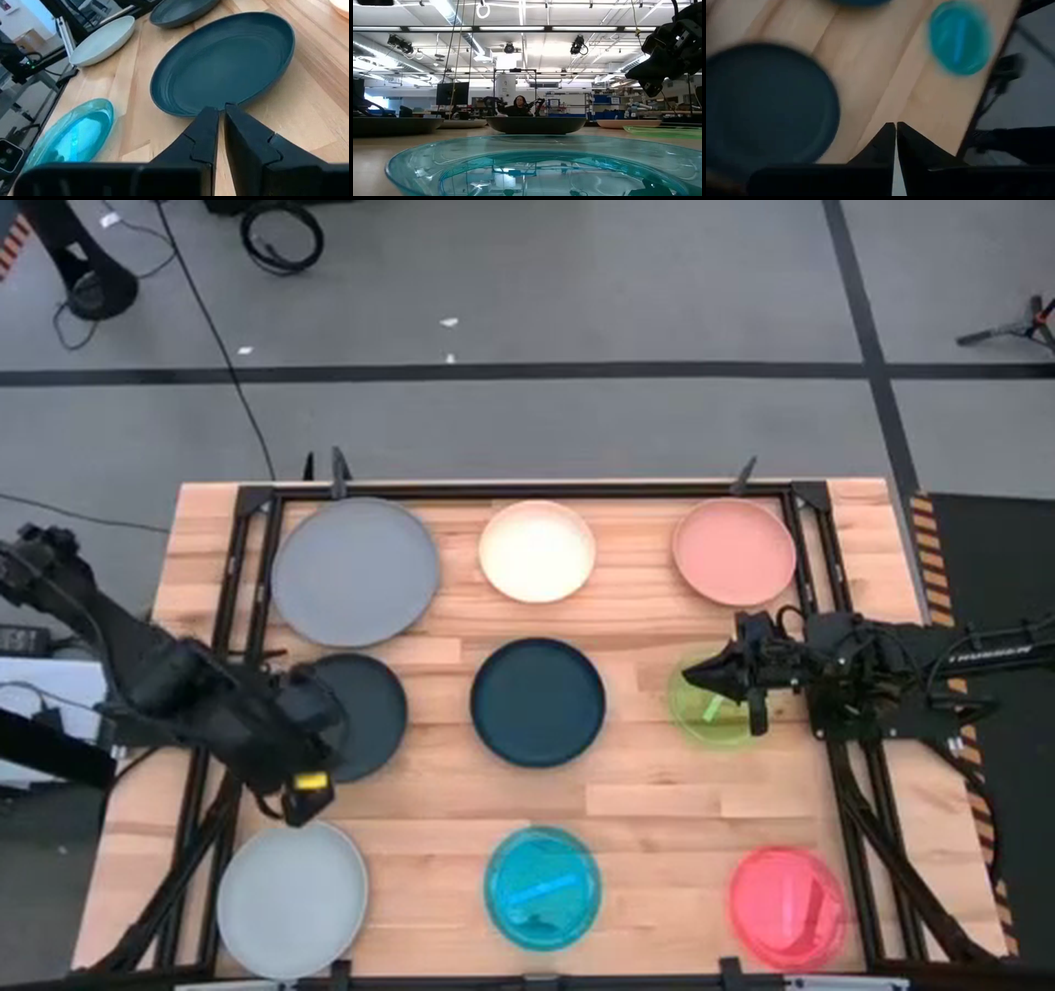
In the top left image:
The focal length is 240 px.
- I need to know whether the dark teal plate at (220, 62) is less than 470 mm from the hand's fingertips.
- yes
